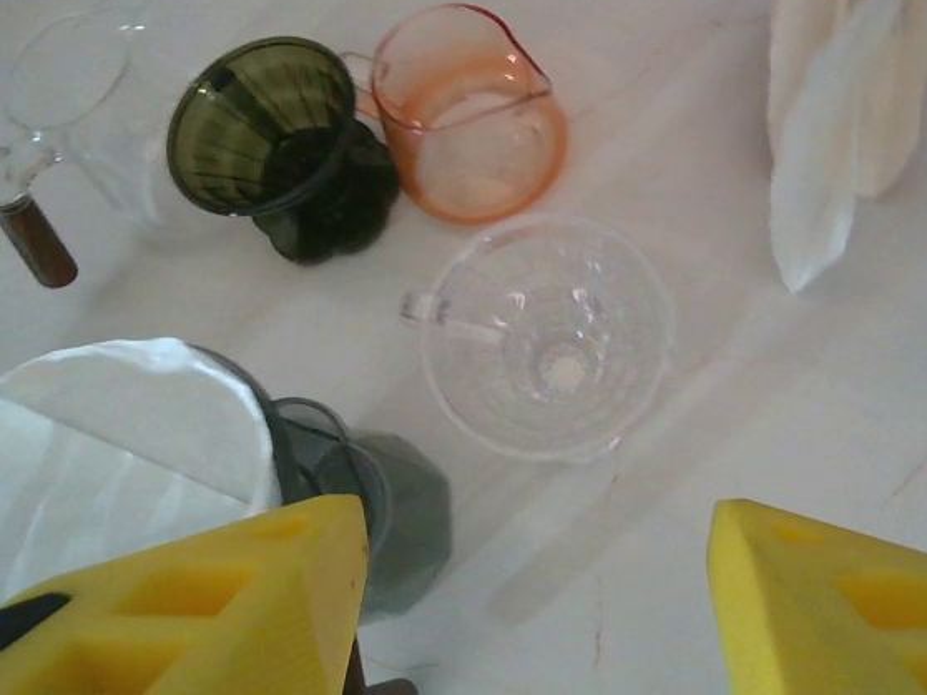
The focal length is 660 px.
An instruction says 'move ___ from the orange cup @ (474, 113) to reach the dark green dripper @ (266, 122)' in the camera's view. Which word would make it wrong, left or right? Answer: right
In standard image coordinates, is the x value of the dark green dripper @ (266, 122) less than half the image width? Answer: yes
